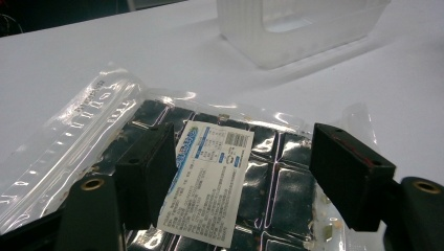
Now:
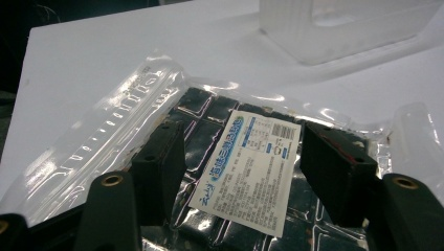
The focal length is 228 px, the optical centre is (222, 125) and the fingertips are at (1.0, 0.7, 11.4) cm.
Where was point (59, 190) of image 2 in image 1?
[1, 220]
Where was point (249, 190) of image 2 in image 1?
[200, 203]
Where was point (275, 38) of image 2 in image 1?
[235, 43]
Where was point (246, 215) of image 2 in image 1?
[196, 229]
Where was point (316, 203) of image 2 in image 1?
[266, 209]
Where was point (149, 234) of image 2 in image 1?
out of view
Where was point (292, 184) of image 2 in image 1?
[243, 192]
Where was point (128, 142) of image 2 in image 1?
[80, 162]
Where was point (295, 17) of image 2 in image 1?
[249, 23]
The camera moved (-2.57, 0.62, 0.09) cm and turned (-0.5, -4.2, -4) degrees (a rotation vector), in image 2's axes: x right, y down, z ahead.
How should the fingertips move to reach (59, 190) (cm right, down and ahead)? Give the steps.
Match in image 1: (1, 220)
Lens distortion: small
With the camera's turn undone = (1, 220) rotated by (0.5, 4.2, 4) degrees = (26, 198)
Parallax in x = 26 - 59 = -33 px
Pixels from centre = 26 - 222 = -196 px
Depth = (focal length * move right - pixels from centre * move ahead) / parallax = (228 * (-2.57) - (-196) * 0.09) / (-33) = (-585.96 - (-17.64)) / (-33) = -568.32 / (-33) = 17.2 cm
Right of the camera = (x - centre x) * depth / focal length = (59 - 222) * 17.2 / 228 = -12.3 cm
Down from the camera = (y - centre y) * depth / focal length = (190 - 125) * 17.2 / 228 = 4.9 cm
From the fingertips = (right, down, depth) - fingertips = (-12.3, 4.9, 17.2) - (1.0, 0.7, 11.4) = (-13.3, 4.2, 5.8) cm
Would the fingertips close on that exact spot? no
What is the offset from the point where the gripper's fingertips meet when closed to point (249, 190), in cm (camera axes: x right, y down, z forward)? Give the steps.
Match in image 1: (200, 203)
Lens distortion: small
With the camera's turn undone = (200, 203) rotated by (0.5, 4.2, 4) degrees = (212, 199)
Parallax in x = 212 - 249 = -37 px
Pixels from centre = 212 - 222 = -10 px
Depth = (focal length * move right - pixels from centre * move ahead) / parallax = (228 * (-2.57) - (-10) * 0.09) / (-37) = (-585.96 - (-0.9)) / (-37) = -585.06 / (-37) = 15.8 cm
Right of the camera = (x - centre x) * depth / focal length = (249 - 222) * 15.8 / 228 = 1.9 cm
Down from the camera = (y - centre y) * depth / focal length = (190 - 125) * 15.8 / 228 = 4.5 cm
From the fingertips = (right, down, depth) - fingertips = (1.9, 4.5, 15.8) - (1.0, 0.7, 11.4) = (0.9, 3.8, 4.4) cm
Would the fingertips close on that exact spot? no
